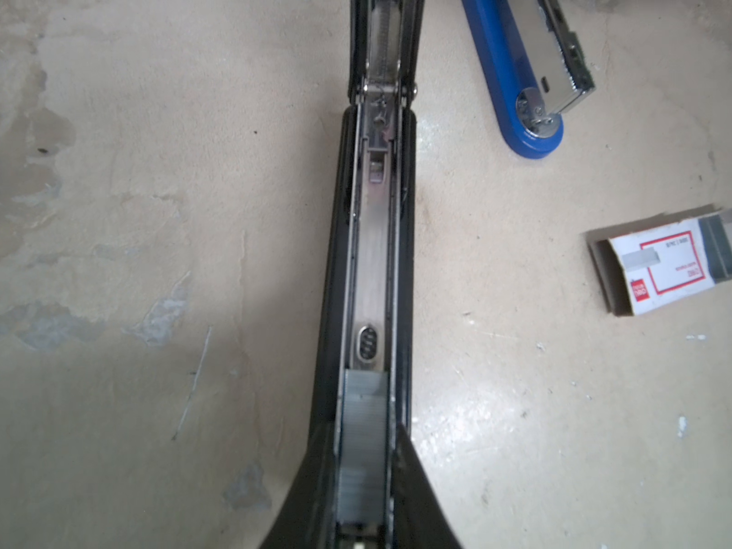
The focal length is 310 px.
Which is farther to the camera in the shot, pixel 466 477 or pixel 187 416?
pixel 466 477

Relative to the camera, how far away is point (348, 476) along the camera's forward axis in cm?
7.2

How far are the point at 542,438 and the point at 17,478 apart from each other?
0.210 metres

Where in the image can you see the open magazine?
(374, 266)

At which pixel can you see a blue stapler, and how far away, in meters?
(526, 71), 0.167 meters

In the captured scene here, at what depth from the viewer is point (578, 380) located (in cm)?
16.3

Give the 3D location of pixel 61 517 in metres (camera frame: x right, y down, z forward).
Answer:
(-0.104, 0.078, 0.104)

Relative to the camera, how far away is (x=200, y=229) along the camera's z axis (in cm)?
12.8

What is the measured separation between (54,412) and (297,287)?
0.094 meters

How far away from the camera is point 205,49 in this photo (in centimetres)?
13.8

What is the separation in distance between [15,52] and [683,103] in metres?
0.379

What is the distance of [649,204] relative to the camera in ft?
0.638

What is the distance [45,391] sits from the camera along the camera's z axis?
10.8 cm

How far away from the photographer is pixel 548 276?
0.168 metres

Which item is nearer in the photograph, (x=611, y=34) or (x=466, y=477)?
(x=466, y=477)

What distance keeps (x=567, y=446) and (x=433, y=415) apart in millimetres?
73

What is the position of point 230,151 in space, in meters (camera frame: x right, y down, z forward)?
(-0.061, -0.052, 0.135)

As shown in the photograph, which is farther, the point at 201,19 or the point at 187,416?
the point at 201,19

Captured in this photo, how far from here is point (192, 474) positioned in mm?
116
